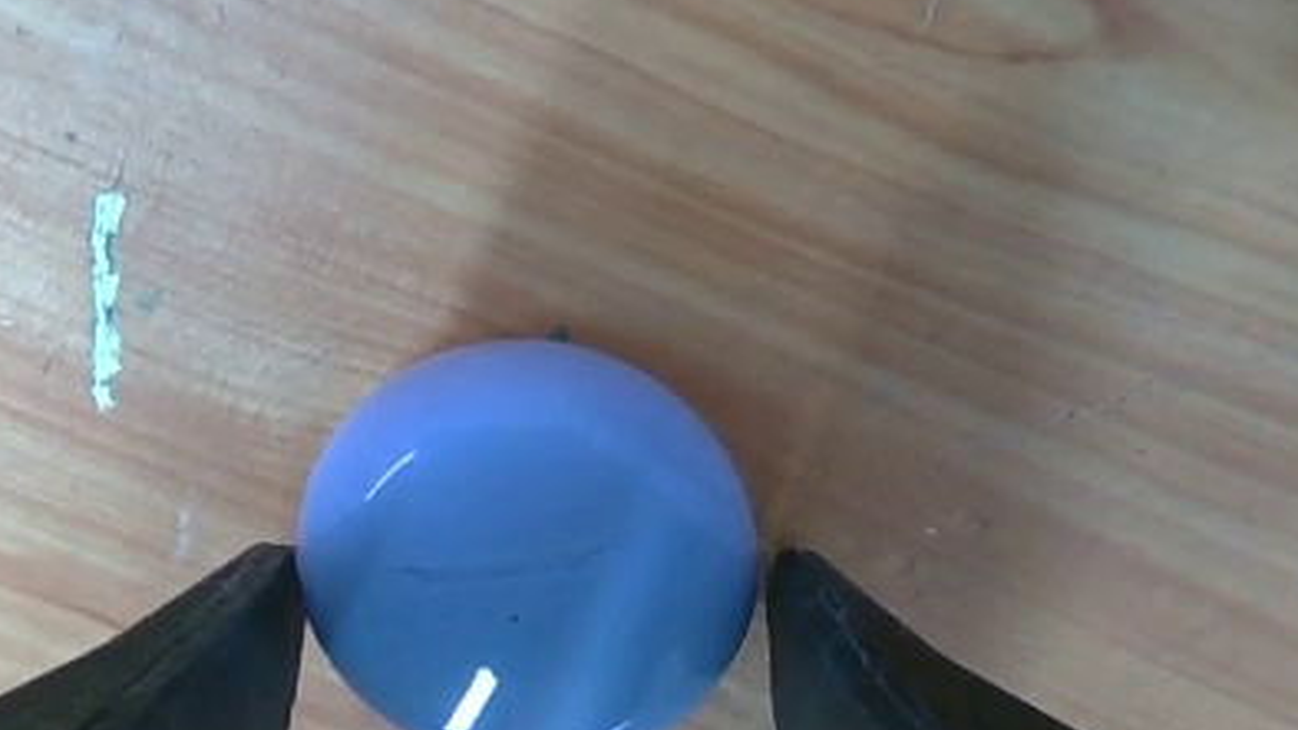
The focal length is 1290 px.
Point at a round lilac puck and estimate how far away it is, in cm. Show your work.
Position in the image: (523, 553)
Edges: (370, 397), (688, 714)
Size in the image = √((688 - 370)² + (714 - 397)²) = 449 px
Physical size ≈ 4.7 cm
Depth = focal length × physical size / size in the image = 1290 × 4.7 / 449 = 13.5 cm
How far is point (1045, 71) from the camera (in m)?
0.12
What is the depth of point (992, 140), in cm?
12.8
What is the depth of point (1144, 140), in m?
0.13
